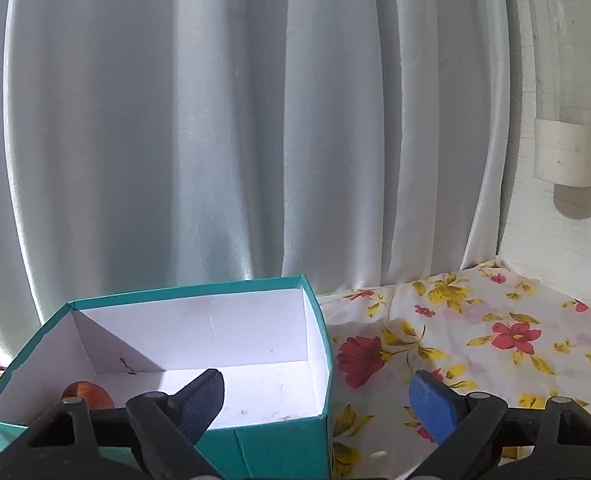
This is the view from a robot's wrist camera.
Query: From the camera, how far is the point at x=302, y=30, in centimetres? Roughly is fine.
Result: Depth: 41cm.
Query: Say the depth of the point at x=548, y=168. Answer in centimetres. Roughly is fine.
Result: About 38cm.
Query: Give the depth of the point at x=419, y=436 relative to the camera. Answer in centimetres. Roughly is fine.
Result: 29cm, roughly.
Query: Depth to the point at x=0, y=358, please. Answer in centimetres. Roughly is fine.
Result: Roughly 41cm.
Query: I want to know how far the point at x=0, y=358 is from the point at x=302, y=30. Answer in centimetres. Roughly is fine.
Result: Somewhere around 62cm.
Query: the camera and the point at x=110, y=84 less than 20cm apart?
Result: no
